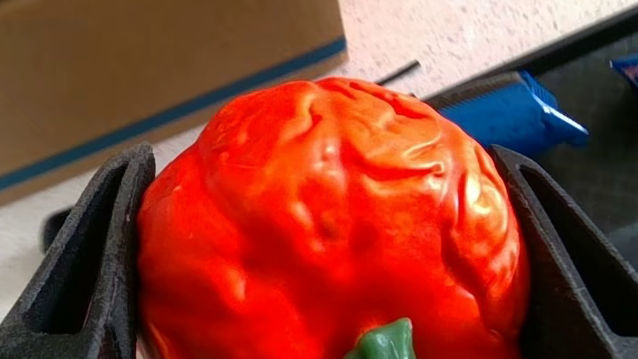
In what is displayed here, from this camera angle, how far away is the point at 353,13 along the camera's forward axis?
44.2cm

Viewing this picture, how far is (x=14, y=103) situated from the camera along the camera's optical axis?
13.26 inches

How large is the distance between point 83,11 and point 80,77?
47 mm

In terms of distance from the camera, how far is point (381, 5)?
44.0 cm

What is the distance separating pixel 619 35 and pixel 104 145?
0.35m

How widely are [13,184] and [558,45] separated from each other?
0.38 meters

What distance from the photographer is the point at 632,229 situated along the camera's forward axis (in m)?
0.31

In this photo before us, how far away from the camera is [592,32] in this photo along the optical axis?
37.8 centimetres

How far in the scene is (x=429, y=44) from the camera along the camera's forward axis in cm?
41.1

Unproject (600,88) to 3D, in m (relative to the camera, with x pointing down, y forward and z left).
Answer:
(-0.056, 0.363, -0.172)

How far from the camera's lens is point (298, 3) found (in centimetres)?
36.0

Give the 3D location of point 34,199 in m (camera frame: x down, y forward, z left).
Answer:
(0.015, 0.404, 0.209)

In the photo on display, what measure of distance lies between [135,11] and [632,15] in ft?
1.03

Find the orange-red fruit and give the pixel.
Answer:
[325, 258]

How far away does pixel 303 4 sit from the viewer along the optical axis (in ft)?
1.19
